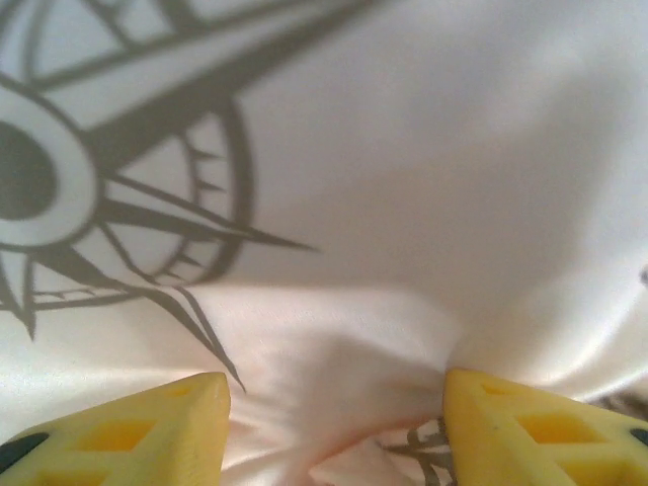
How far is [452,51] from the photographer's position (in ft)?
0.215

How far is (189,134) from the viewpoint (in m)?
0.070

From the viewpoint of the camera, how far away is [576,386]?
9.5 centimetres

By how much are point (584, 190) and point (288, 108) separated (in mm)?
61

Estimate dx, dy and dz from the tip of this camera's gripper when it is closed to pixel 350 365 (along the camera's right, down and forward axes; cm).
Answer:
(0.4, -0.5, 0.4)

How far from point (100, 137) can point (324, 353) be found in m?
0.065

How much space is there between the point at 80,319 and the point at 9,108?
0.048 m

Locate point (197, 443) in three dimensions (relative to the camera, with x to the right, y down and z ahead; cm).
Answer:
(-2.5, 3.8, 7.5)

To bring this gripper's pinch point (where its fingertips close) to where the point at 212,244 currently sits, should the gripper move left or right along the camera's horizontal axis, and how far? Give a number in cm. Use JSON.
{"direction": "left", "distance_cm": 2.6}

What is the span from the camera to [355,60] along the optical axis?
66 mm

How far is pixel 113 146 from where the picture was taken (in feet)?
0.232

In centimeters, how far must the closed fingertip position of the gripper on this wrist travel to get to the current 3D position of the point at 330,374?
0.6

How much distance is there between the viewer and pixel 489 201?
8.0 centimetres

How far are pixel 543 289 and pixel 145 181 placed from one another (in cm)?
8.8

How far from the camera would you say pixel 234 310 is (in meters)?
0.091

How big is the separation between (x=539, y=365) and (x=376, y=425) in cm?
4.4

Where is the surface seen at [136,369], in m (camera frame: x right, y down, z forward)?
(-0.049, 0.032, 0.100)

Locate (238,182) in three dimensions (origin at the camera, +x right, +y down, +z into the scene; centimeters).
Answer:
(-1.7, -1.2, 7.6)

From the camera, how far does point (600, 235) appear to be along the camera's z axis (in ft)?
0.275

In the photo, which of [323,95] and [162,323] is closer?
[323,95]

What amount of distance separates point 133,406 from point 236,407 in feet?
0.116

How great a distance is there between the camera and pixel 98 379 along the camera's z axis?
0.102m

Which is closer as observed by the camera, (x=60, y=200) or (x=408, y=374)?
(x=60, y=200)

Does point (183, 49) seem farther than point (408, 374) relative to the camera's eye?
No
